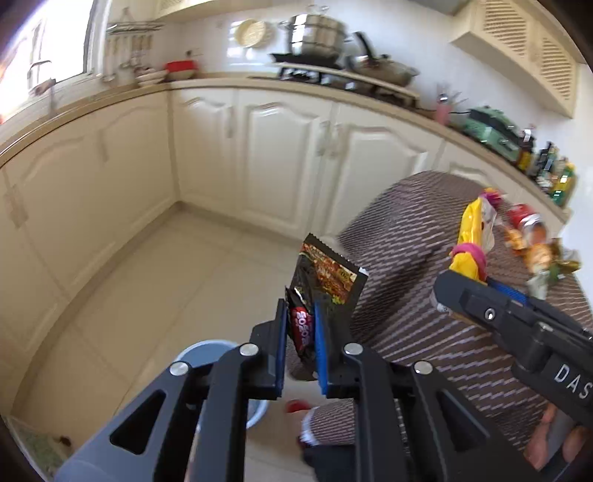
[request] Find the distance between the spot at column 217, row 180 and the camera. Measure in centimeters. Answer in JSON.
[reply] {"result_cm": 105.4}
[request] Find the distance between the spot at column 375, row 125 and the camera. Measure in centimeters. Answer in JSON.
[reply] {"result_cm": 67.6}
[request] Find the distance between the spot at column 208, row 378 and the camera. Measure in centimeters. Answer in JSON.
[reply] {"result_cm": 6.8}
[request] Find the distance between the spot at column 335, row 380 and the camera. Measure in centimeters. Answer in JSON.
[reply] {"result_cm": 6.6}
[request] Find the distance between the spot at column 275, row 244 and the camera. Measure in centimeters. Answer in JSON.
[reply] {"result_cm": 119.5}
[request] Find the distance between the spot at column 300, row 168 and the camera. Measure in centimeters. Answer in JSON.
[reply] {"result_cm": 88.2}
